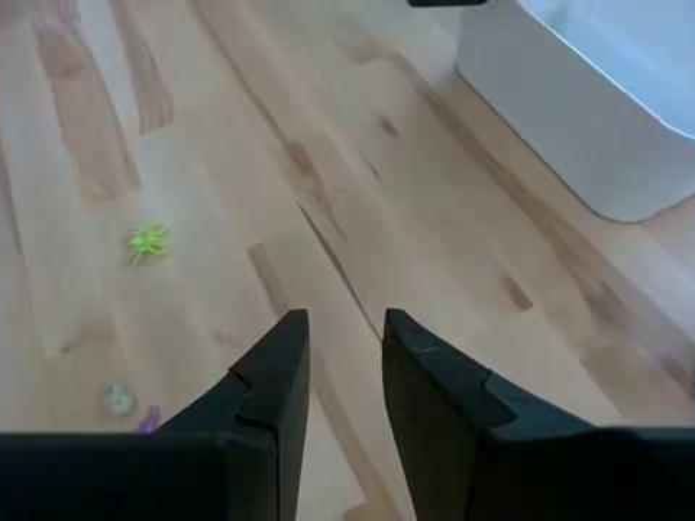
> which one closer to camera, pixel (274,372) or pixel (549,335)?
pixel (274,372)
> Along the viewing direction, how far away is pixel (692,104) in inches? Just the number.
13.1
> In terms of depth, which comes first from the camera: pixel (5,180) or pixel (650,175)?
pixel (650,175)
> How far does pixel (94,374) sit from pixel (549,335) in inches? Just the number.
9.8
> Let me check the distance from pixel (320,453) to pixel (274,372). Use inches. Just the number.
7.0
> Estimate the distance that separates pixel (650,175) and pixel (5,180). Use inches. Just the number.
15.9
